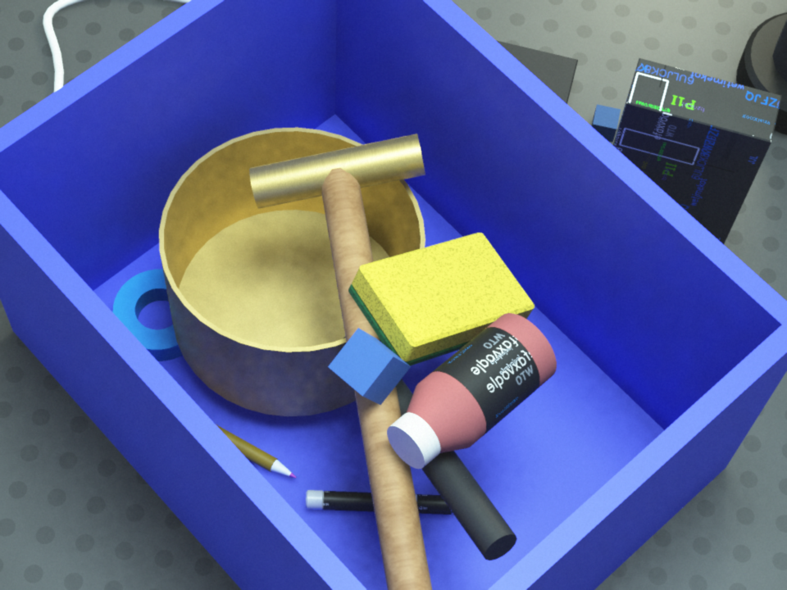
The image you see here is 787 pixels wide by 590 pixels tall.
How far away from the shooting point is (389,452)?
924 mm

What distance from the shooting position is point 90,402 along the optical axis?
104.1cm

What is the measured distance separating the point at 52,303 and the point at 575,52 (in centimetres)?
49.9

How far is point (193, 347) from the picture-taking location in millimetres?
1032

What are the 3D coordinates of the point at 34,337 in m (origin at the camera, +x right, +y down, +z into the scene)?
(-0.238, 0.028, 1.055)

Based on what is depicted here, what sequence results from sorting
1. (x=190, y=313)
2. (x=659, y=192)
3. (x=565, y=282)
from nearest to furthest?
(x=659, y=192), (x=190, y=313), (x=565, y=282)

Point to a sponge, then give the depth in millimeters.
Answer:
(437, 297), 960 millimeters

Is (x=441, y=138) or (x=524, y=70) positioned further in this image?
(x=441, y=138)

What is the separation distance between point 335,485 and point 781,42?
46.5cm

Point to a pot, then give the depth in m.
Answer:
(287, 296), 1.102 m

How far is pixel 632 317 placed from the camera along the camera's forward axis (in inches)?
40.36

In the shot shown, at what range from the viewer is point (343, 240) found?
990 mm

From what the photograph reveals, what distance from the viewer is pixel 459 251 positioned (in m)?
0.991

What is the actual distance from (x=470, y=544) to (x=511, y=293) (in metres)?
0.179

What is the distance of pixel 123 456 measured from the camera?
1.071m

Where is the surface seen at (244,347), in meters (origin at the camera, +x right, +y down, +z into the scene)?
(-0.092, 0.033, 0.982)

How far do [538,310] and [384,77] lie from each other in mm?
197

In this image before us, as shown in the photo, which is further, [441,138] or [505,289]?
[441,138]

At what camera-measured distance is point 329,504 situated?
1.047m
